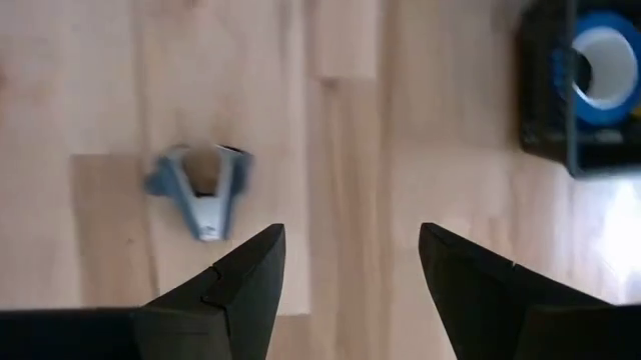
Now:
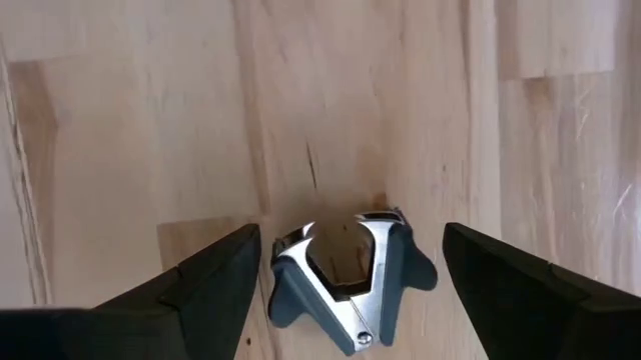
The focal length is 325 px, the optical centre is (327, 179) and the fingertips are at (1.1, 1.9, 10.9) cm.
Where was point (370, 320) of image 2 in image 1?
[215, 218]
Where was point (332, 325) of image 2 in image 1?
[188, 212]
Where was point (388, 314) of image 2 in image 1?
[227, 215]
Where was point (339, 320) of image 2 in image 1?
[193, 210]
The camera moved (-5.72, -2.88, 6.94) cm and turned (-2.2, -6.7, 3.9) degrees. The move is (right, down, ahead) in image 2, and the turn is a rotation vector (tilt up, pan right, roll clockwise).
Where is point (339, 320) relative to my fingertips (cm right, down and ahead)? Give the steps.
Same point in image 1: (193, 210)
Lens distortion: small
Without the rotation = (193, 210) rotated by (2.2, 6.7, -3.9) degrees = (238, 204)
Shift in y = 204 - 320 = -116 px
Pixels from centre = 204 - 179 = 25 px
Depth = (focal length × move down - pixels from centre × move ahead) / shift = (325 × (-2.88) - 25 × 6.94) / (-116) = (-936 - 173.5) / (-116) = -1109.5 / (-116) = 9.6 cm
Right of the camera = (x - centre x) × depth / focal length = (339 - 327) × 9.6 / 325 = 0.4 cm
Down from the camera = (y - centre y) × depth / focal length = (320 - 179) × 9.6 / 325 = 4.2 cm
Offset = (right, down, depth) - fingertips = (0.4, 4.2, 9.6) - (1.1, 1.9, 10.9) = (-0.7, 2.3, -1.3) cm
Between the fingers? maybe
